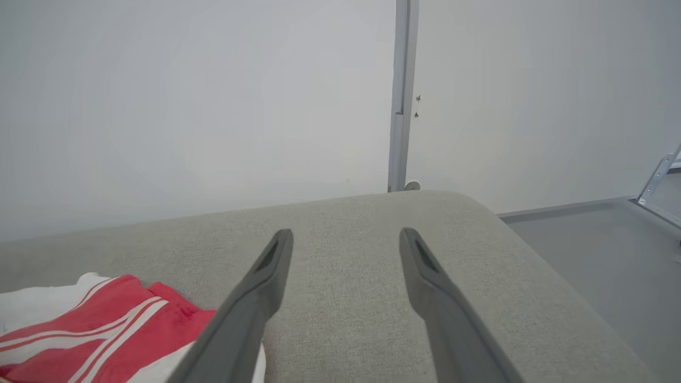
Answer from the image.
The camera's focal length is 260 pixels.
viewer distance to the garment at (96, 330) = 8.9 inches
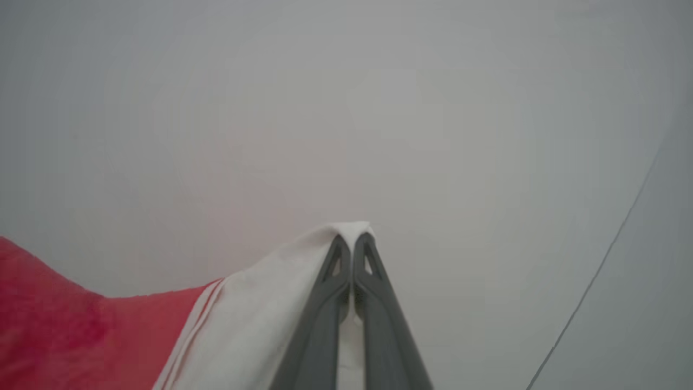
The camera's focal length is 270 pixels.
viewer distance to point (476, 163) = 14.2 inches
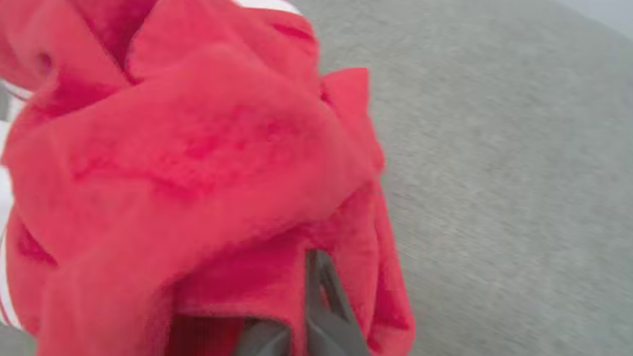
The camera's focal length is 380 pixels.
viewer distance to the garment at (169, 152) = 3.3 inches
